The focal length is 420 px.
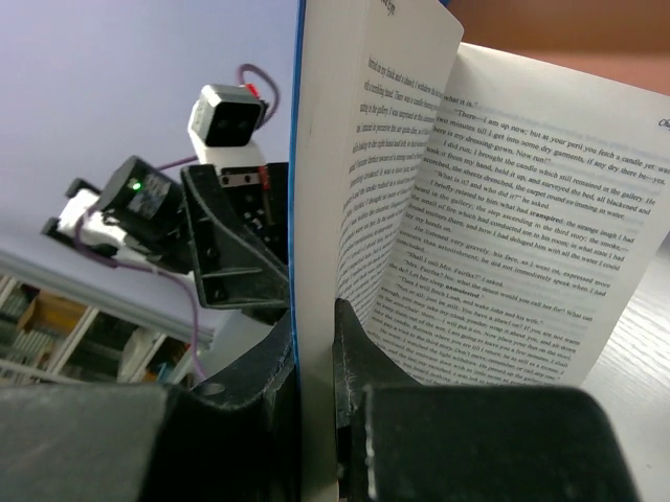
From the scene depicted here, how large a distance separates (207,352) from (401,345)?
0.722 metres

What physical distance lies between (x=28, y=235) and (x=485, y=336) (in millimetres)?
792

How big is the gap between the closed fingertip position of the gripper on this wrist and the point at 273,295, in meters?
0.117

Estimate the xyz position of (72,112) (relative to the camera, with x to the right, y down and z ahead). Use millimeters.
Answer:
(-433, -232, 670)

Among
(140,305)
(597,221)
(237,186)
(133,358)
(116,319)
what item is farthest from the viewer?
(116,319)

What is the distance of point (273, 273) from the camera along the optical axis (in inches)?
10.09

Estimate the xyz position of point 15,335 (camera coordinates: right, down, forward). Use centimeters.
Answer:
(-164.0, 41.4, 208.3)

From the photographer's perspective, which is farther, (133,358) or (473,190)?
(133,358)

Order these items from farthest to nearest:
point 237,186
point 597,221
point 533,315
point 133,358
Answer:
point 133,358 → point 237,186 → point 533,315 → point 597,221

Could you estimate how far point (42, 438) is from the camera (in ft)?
0.103

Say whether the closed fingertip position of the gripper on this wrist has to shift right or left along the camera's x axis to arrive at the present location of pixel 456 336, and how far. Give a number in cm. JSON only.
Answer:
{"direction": "right", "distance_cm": 7.3}

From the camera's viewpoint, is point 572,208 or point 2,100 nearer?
point 572,208

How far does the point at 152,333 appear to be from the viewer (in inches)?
90.76

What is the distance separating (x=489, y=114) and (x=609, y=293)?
113 millimetres

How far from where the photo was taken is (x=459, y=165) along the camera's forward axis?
208 millimetres

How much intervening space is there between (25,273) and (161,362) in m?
1.706

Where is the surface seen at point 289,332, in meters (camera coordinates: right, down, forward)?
(-0.012, 0.020, 0.106)

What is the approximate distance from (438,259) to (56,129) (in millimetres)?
713

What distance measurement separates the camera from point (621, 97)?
0.613 feet

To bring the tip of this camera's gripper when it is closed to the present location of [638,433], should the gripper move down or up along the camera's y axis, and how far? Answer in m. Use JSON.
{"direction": "down", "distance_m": 0.111}

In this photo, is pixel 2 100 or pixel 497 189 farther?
pixel 2 100

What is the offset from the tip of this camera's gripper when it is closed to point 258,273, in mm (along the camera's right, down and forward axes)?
(-45, -7, 116)

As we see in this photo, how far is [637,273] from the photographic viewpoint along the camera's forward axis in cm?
20.7

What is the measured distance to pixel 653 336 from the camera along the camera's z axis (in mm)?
316

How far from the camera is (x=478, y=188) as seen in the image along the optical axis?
21.0 cm

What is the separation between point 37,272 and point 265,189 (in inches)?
23.95

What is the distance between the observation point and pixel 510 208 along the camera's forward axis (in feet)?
0.689
